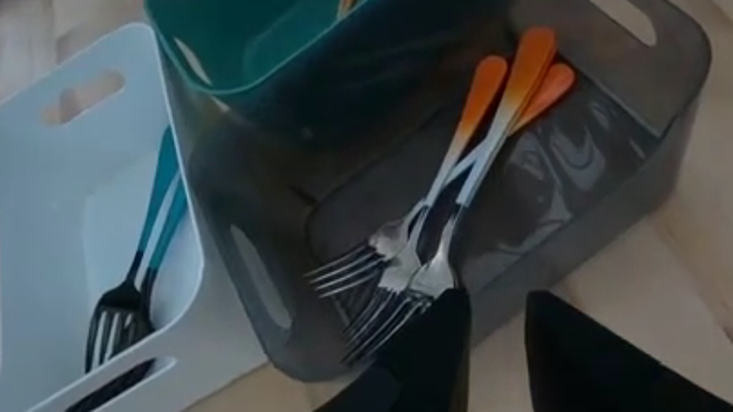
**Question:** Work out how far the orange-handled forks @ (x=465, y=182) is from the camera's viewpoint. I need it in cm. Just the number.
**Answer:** 29.1

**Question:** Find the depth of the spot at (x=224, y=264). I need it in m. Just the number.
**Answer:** 0.256

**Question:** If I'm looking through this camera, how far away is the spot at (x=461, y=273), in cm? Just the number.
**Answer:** 28.1

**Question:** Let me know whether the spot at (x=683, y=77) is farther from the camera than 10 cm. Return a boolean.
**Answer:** true

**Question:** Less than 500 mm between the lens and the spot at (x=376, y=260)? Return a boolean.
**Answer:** true

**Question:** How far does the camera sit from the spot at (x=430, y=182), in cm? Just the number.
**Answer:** 31.3

